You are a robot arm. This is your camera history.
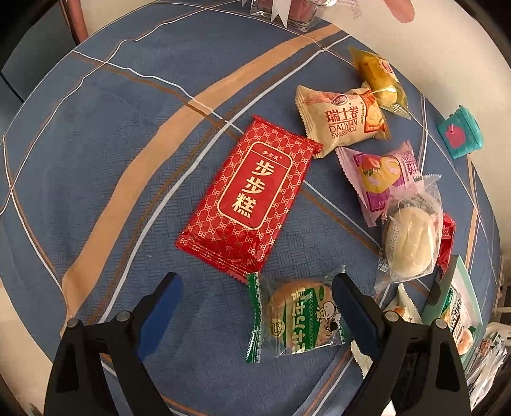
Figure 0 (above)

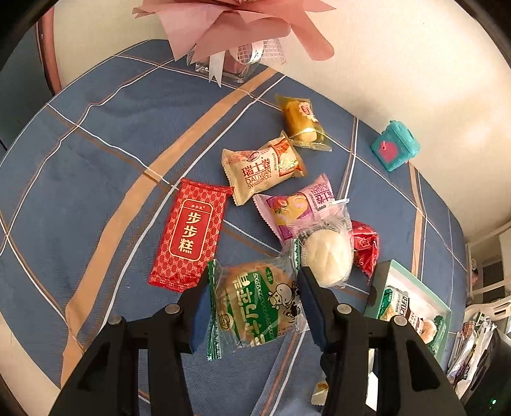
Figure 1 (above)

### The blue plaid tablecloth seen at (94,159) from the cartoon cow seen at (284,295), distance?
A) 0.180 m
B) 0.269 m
B

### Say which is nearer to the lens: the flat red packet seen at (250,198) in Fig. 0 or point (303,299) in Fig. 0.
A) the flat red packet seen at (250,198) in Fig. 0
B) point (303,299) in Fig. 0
B

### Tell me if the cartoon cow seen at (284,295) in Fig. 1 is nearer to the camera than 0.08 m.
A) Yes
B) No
B

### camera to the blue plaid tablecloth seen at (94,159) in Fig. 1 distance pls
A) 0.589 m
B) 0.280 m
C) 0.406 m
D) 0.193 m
D

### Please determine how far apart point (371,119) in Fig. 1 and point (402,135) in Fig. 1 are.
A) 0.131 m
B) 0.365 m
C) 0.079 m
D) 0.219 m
A

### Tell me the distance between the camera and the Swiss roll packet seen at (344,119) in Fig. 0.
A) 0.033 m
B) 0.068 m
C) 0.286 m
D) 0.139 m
D

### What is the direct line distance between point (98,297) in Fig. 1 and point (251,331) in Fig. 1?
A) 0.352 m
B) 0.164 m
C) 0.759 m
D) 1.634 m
B

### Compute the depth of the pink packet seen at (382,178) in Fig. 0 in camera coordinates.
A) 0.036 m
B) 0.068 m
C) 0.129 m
C

